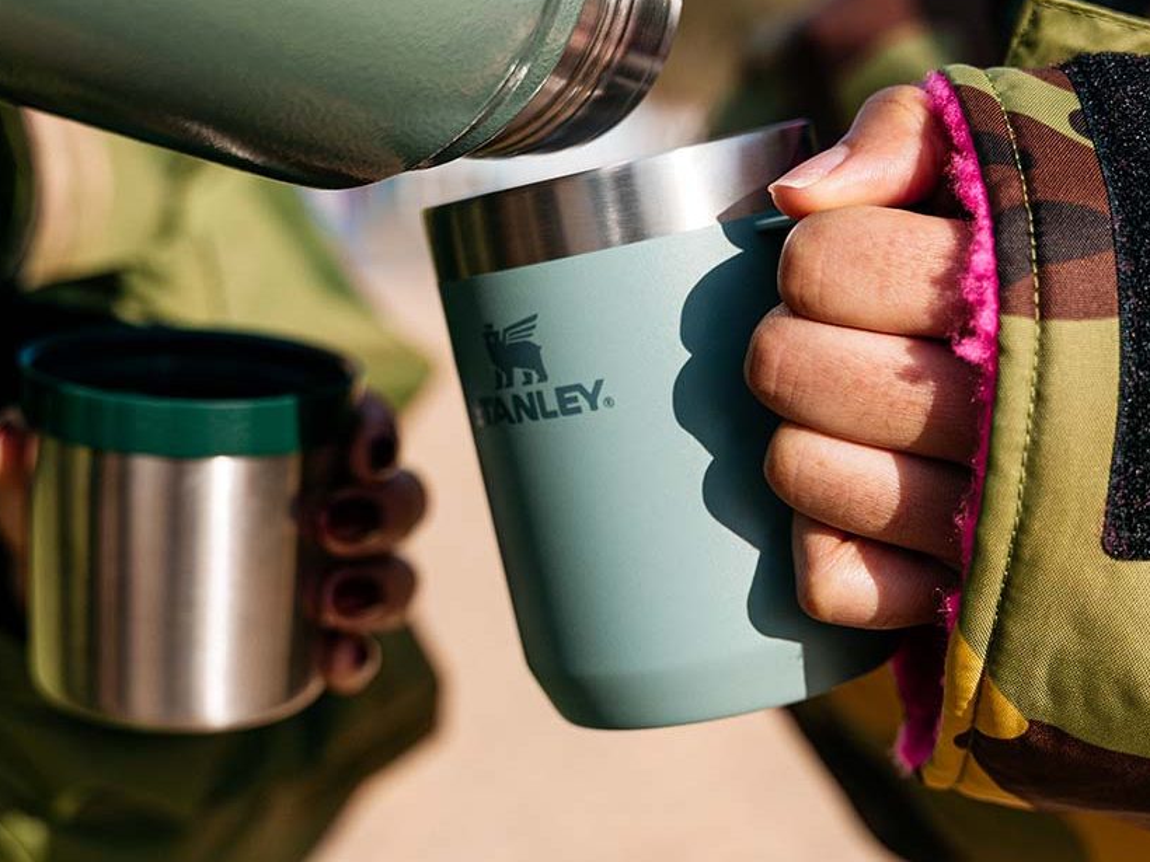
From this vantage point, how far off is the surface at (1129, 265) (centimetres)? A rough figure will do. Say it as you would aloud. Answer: thirty-seven centimetres
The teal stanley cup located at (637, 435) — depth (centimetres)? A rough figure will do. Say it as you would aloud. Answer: forty centimetres
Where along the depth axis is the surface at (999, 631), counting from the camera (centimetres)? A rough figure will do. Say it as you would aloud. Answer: thirty-eight centimetres
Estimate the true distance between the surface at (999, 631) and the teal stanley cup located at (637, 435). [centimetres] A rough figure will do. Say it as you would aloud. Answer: seven centimetres
